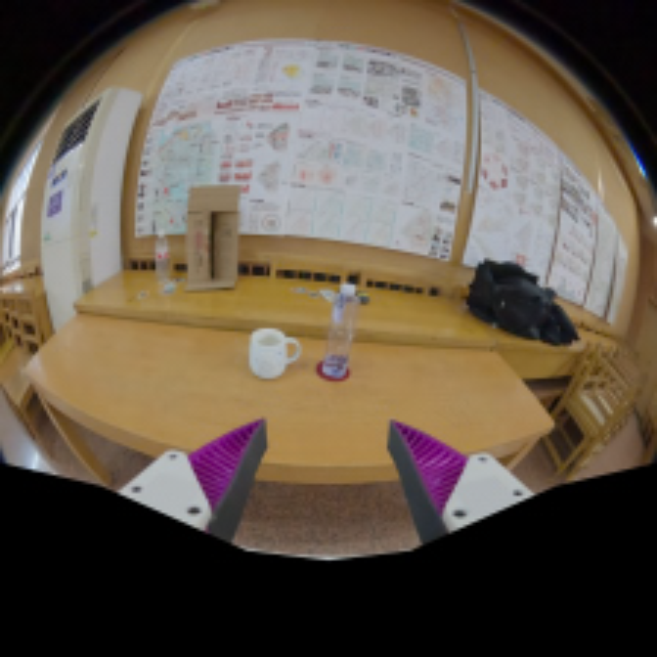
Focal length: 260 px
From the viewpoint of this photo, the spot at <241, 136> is 87cm away.
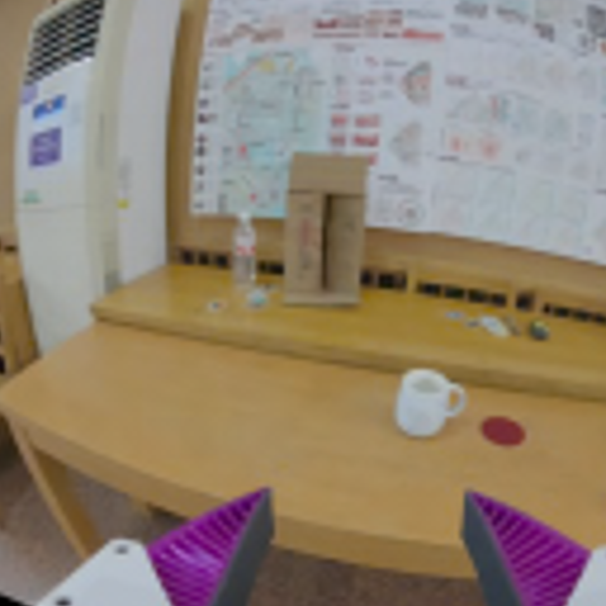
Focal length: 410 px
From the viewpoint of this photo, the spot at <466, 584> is 102cm away.
